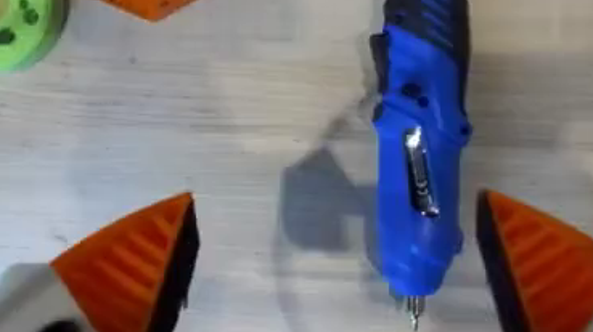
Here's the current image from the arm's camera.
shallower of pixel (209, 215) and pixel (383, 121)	pixel (383, 121)
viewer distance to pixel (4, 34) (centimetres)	37.2
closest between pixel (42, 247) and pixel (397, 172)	pixel (397, 172)
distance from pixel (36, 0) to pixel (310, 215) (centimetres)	21.2
